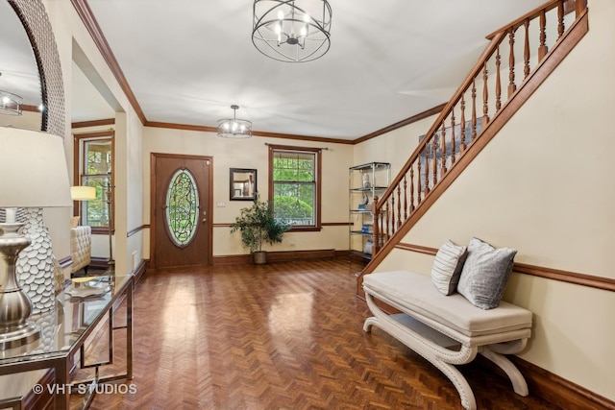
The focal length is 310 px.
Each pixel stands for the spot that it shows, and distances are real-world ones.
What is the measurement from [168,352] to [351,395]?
1.49 m

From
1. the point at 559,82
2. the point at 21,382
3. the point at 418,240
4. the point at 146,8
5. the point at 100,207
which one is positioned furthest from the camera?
the point at 100,207

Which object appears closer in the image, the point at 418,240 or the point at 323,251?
the point at 418,240

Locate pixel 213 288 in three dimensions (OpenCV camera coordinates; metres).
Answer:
(-1.33, 1.19, 4.38)

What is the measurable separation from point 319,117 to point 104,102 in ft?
11.2

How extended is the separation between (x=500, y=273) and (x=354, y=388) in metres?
1.23

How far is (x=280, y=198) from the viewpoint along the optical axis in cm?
664

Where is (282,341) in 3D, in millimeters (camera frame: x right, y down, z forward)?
(-216, 1203, 2717)

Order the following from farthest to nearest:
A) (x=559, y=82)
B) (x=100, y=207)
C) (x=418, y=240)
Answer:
(x=100, y=207) > (x=418, y=240) > (x=559, y=82)

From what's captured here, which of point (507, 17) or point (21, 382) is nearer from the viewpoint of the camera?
point (21, 382)

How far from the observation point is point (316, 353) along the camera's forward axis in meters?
2.50

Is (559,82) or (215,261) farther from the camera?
(215,261)

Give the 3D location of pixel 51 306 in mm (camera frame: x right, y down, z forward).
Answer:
(-1200, 477, 1443)

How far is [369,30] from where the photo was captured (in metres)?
2.69

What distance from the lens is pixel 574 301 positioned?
6.07ft

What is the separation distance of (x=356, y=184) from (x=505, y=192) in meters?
4.76

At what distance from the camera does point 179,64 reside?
11.1ft

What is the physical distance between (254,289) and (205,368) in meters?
2.08

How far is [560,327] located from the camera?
1.91 metres

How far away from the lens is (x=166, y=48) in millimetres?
3039

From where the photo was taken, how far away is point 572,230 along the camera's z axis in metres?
1.88

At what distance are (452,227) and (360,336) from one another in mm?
1290

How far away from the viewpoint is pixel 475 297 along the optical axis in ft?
6.70
